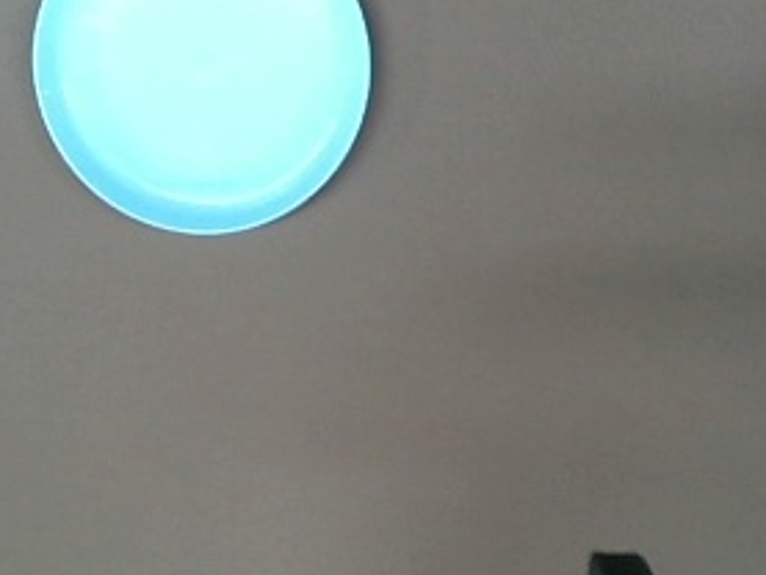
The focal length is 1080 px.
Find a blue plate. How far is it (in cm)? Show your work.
Pixel: (203, 51)
Opposite edges: (34, 63), (369, 63)
Apparent size = 369 - 34 = 335 px
Physical size ≈ 18.5 cm
Distance = focal length * physical size / apparent size = 1080 * 18.5 / 335 = 59.6 cm
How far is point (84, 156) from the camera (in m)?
0.603
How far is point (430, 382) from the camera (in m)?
0.628
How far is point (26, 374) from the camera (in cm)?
64.5
